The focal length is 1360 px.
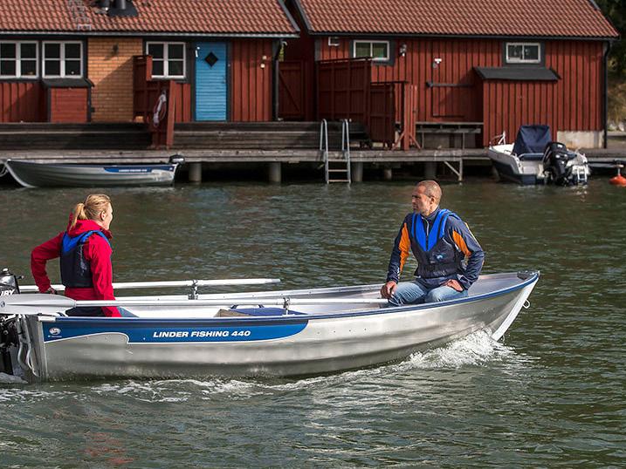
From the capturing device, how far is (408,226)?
12.5m

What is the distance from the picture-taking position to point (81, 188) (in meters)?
31.0

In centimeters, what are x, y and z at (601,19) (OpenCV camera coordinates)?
(833, -623, 3970)

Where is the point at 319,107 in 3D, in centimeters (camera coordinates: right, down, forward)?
(17, -346, 3712)

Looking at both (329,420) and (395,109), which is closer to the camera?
(329,420)

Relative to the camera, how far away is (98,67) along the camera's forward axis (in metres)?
34.5

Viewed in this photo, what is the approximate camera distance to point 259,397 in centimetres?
1135

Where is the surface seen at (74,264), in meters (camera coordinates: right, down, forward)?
(-1.96, 0.25, 11.19)

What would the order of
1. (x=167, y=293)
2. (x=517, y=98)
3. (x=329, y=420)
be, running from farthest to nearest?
(x=517, y=98) > (x=167, y=293) > (x=329, y=420)

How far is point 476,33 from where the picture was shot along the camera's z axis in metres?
37.7

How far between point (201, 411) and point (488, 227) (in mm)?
13719

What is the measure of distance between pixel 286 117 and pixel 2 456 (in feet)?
91.9

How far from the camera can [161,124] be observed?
1294 inches

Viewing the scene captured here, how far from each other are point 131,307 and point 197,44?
23864mm

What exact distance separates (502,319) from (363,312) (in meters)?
1.82

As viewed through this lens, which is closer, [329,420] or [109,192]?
[329,420]

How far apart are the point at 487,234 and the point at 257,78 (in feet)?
47.9

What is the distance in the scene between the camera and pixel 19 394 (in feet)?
36.5

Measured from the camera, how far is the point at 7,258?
19.1 meters

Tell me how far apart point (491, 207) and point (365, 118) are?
8.16 meters

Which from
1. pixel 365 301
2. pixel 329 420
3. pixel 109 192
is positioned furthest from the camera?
pixel 109 192

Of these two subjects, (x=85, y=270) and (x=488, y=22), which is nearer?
(x=85, y=270)

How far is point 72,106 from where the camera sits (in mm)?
33774
